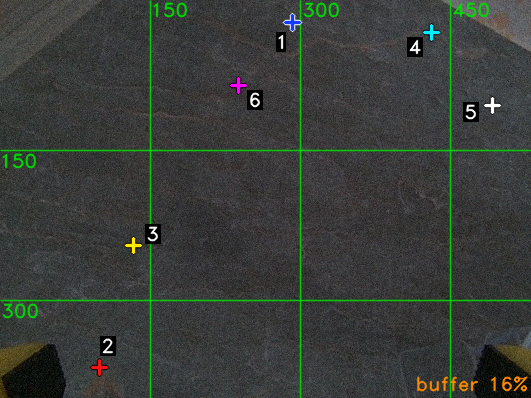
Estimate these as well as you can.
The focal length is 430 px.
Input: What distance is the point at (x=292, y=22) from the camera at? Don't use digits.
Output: Thirty-six centimetres.
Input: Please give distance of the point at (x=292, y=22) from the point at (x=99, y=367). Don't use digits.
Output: Thirty centimetres.
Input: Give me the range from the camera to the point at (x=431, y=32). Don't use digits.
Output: Thirty-nine centimetres.
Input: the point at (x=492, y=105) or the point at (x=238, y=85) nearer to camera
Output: The point at (x=238, y=85).
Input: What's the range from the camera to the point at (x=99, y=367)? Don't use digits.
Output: Twenty-two centimetres.
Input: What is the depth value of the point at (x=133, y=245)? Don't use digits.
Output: Twenty-five centimetres.
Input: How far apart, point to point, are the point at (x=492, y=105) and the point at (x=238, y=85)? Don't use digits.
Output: Twenty-two centimetres.
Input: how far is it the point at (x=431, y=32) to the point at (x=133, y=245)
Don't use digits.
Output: Thirty-three centimetres.
